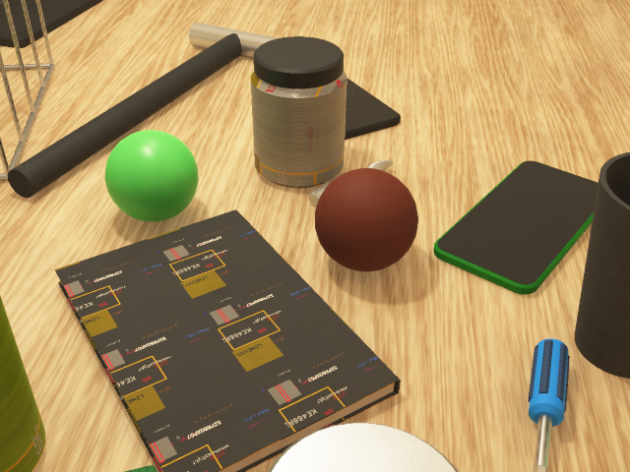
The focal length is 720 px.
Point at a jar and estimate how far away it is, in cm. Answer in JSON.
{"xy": [298, 111], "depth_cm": 52.7}
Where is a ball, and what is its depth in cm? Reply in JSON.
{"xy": [366, 219], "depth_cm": 44.4}
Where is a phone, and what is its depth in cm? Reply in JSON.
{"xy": [521, 227], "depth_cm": 51.9}
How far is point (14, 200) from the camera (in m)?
0.557
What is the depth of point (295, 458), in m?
0.236
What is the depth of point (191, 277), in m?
0.465
